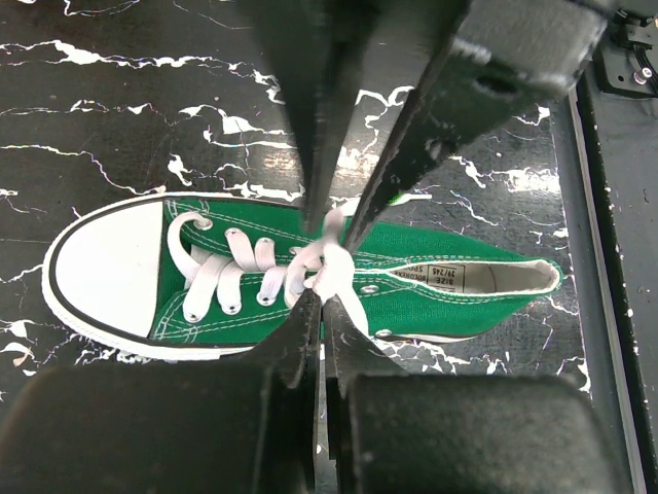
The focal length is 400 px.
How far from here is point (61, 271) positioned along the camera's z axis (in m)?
0.19

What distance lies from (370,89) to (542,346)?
0.22 metres

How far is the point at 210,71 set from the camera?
0.903ft

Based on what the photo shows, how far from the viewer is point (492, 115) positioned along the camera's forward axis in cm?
8.1

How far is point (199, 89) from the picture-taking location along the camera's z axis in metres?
0.27

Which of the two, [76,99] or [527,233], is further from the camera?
[527,233]

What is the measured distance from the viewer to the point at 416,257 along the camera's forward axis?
21.4 cm

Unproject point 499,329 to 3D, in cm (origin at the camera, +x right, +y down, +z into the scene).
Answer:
(11.6, 5.5, 27.5)

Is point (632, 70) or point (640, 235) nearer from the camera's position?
point (640, 235)

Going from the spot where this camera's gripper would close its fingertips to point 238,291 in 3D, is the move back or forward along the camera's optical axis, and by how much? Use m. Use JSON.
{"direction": "forward", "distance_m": 0.044}

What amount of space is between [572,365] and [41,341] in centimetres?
33.6

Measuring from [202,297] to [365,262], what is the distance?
3.14 inches

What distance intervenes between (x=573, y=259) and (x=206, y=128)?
0.939ft

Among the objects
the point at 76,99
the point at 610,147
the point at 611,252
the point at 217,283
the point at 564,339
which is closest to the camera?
the point at 217,283

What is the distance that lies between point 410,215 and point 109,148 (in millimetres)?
201

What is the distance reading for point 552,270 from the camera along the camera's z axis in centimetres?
20.3

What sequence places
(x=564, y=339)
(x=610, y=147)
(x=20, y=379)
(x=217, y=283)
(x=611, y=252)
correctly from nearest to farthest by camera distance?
(x=20, y=379) → (x=217, y=283) → (x=564, y=339) → (x=611, y=252) → (x=610, y=147)

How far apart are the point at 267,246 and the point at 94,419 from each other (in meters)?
0.17

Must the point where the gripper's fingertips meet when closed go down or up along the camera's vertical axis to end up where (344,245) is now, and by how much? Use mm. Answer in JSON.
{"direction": "up", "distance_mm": 21}

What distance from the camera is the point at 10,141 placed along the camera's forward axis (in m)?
0.24

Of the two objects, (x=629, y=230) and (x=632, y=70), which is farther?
(x=632, y=70)

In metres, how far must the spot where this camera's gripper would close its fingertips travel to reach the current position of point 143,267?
0.10

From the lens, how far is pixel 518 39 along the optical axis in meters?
0.06

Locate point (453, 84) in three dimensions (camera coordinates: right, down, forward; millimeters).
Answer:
(23, -31, 75)

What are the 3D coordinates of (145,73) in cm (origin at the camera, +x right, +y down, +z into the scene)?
(-12.3, -11.8, 26.5)

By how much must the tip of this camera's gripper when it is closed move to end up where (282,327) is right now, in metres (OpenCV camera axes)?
(-0.011, 0.001, -0.045)

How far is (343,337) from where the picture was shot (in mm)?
97
